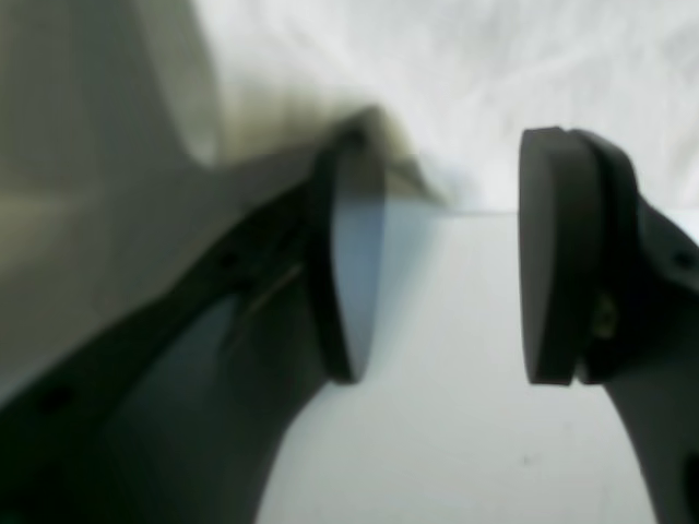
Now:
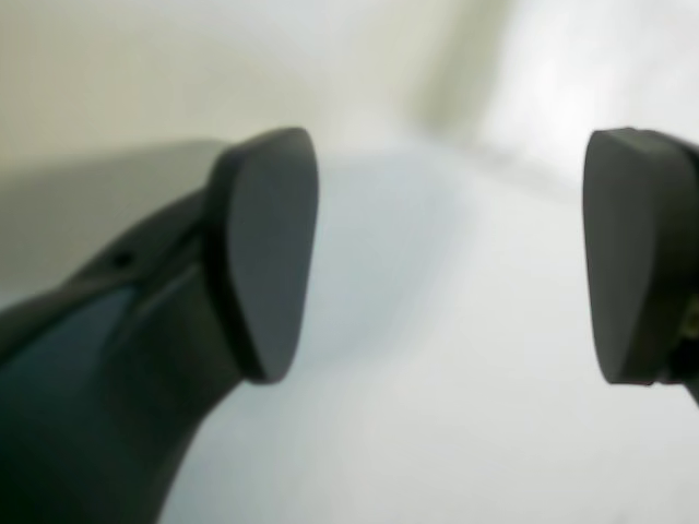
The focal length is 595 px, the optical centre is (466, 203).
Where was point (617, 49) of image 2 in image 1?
[311, 0]
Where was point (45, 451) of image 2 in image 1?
on the gripper
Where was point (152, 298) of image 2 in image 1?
on the gripper
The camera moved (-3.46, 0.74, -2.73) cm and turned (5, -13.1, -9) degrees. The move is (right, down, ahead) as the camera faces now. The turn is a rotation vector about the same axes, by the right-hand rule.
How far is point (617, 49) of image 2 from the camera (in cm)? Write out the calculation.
In image 1: (311, 0)
Lens distortion: small
Corrected for the turn = (311, 0) rotated by (-5, 13.1, 9) degrees = (480, 51)
Shift in x = 480 - 617 = -137 px
Pixels from centre = 480 - 466 = 14 px
Depth = (focal length * move right - pixels from centre * move ahead) / shift = (595 * (-3.46) - 14 * (-2.73)) / (-137) = (-2058.7 - (-38.22)) / (-137) = -2020.48 / (-137) = 14.7 cm
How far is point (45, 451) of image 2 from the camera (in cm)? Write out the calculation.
In image 1: it moves with the camera, so can't triangulate
Estimated depth ≈ 5.9 cm
